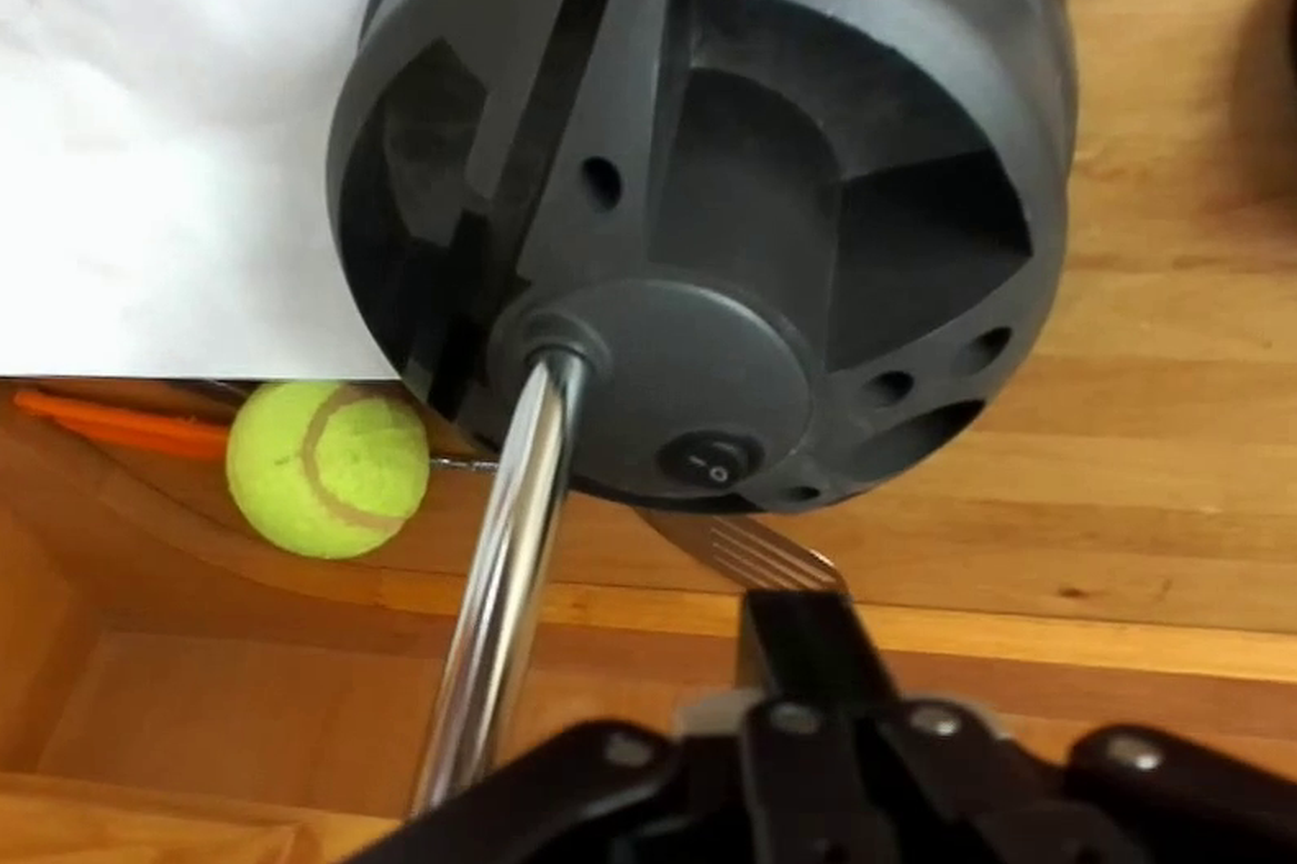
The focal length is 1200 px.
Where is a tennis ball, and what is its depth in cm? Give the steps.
Location: (327, 471)
Edges: (223, 471), (430, 471)
Apparent size = 430 − 223 = 207 px
Real size ≈ 6.3 cm
Distance = focal length × real size ÷ apparent size = 1200 × 6.3 ÷ 207 = 36.5 cm
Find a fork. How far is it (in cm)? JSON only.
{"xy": [746, 553], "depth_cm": 40.6}
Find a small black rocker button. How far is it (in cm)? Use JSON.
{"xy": [710, 461], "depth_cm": 25.6}
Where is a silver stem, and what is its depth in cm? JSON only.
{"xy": [505, 584], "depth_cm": 20.6}
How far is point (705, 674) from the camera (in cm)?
47.6
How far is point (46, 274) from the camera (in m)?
0.35
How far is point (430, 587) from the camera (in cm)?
48.8
